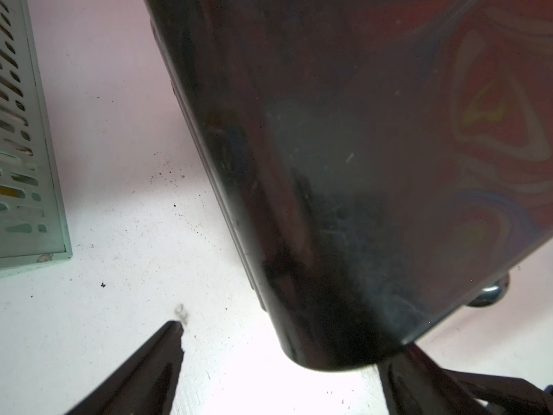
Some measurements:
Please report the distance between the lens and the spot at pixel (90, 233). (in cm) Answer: Around 21.4 cm.
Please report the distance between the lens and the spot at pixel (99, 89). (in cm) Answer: Around 22.9 cm.
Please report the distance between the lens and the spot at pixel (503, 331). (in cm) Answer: Around 30.3 cm.
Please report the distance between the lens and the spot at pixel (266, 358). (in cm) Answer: Around 23.6 cm.
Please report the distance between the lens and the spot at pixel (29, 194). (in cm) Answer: Around 17.8 cm.
